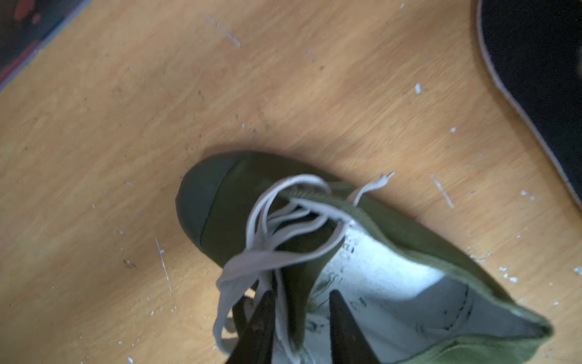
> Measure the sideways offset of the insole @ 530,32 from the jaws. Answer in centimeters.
right by 18.6
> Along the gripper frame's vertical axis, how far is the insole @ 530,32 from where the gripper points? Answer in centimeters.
up by 11.6
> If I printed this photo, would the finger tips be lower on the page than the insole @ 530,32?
yes
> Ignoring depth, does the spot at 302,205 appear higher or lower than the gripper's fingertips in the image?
higher
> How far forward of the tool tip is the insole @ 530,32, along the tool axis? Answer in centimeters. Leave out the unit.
13.3
